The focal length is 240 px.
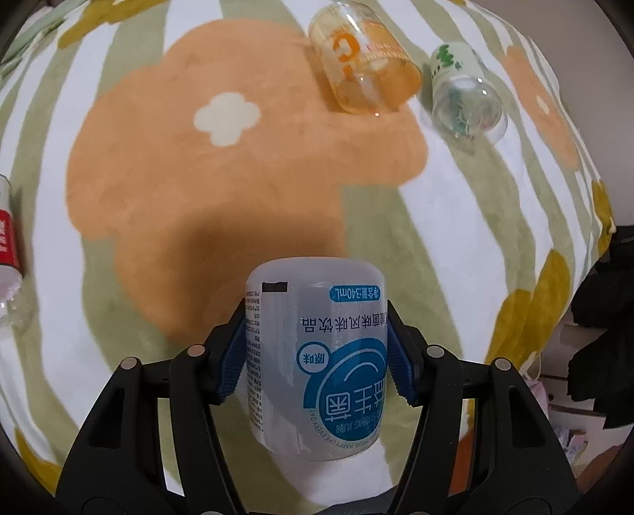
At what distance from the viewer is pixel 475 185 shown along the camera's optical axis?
6.23 inches

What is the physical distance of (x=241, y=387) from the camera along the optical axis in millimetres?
109

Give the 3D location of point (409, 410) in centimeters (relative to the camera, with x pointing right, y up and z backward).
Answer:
(5.7, -10.1, -11.6)

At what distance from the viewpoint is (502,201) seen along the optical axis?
16.2 centimetres

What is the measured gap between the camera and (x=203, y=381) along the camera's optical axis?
0.065 metres

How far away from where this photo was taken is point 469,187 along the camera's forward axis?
15.6 centimetres

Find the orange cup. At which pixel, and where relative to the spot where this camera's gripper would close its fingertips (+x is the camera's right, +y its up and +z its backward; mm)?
(365,71), offset (28, 132, 19)

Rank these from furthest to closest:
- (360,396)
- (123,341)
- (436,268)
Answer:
(436,268) > (123,341) > (360,396)

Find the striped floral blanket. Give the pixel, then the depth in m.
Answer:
(238, 190), 0.125 m

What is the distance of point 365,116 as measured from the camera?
0.149 meters

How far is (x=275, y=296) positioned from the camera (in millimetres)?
79

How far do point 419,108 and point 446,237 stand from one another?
0.108 metres

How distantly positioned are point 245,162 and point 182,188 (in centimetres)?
3.9

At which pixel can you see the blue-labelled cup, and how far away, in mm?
(317,356), 71 mm

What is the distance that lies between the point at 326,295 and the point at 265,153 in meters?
0.093

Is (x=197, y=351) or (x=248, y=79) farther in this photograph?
(x=248, y=79)

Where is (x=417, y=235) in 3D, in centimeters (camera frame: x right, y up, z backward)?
(6.1, 0.5, -13.9)

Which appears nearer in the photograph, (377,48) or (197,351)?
(197,351)

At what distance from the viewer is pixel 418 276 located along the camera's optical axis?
0.133 meters

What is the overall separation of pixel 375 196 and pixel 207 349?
4.60 inches
